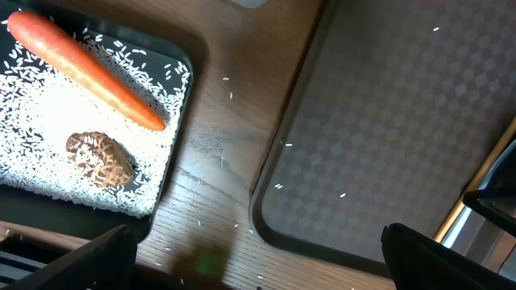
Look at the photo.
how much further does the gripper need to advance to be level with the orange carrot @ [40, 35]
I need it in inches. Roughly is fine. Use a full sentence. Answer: The along-axis distance from the fingertips to the orange carrot @ [40, 35] works out to 6 inches.
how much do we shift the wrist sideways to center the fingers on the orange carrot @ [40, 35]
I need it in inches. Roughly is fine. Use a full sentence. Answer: To line the gripper up with the orange carrot @ [40, 35], it needs to move 7 inches left.
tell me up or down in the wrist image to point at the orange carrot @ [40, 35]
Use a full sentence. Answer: To be aimed dead at the orange carrot @ [40, 35], I should move in my camera view up.
